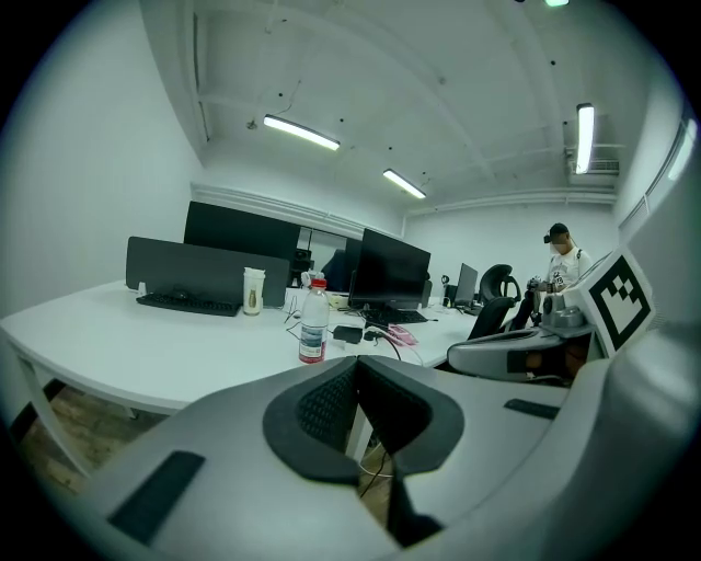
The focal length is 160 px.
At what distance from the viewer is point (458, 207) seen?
325.7 cm

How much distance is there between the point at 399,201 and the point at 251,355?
477.7 centimetres

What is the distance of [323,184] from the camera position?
3.24m

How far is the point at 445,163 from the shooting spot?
2599 mm

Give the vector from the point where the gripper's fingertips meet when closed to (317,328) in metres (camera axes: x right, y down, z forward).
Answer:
(-0.084, 0.059, 0.230)

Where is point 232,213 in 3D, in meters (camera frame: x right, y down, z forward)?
(-0.596, -0.311, 0.686)

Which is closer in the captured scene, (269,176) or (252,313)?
(252,313)

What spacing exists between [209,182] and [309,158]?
1989 millimetres

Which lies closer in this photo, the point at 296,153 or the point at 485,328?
the point at 485,328

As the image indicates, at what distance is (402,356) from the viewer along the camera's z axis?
0.50 meters

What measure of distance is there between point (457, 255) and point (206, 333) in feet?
13.04

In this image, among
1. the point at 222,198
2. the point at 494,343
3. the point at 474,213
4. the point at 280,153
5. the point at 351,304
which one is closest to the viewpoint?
the point at 494,343

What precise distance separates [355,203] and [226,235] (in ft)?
11.19

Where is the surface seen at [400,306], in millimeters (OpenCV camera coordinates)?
(328, 211, 1107)

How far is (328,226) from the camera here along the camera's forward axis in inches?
132.32

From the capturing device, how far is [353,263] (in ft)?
3.71

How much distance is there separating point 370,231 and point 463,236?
133.04 inches

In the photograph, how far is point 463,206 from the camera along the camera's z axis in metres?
3.14

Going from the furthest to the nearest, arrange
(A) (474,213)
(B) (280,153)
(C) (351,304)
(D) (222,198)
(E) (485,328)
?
1. (A) (474,213)
2. (B) (280,153)
3. (D) (222,198)
4. (C) (351,304)
5. (E) (485,328)

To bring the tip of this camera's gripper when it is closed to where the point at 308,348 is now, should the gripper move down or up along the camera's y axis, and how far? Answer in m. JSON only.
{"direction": "down", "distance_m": 0.108}

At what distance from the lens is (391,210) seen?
4234mm

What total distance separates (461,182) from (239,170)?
14.765 ft

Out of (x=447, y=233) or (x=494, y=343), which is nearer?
(x=494, y=343)

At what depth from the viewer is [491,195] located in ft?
8.73

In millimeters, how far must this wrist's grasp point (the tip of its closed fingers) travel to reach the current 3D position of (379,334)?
475

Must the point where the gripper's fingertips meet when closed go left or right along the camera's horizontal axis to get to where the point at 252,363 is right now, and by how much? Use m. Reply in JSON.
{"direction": "left", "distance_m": 0.246}

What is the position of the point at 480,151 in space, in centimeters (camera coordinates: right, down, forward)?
(219.5, -214.0, 201.2)
